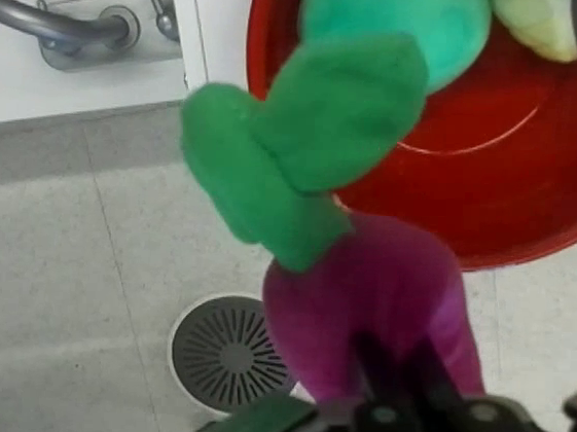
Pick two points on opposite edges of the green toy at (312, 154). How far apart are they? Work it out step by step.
Actual span ~ 4.9 cm
Opposite edges: (211, 197), (421, 108)
Span in pixels = sqrt((421 - 211)**2 + (197 - 108)**2) = 228 px
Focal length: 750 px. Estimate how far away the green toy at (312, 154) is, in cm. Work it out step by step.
Distance = focal length * actual span / span in pixels = 750 * 4.9 / 228 = 16.1 cm
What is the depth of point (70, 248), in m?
1.249
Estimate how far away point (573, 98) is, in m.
0.305
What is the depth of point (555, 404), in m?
1.295
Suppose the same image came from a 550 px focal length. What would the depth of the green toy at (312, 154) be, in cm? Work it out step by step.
Distance = focal length * actual span / span in pixels = 550 * 4.9 / 228 = 11.8 cm
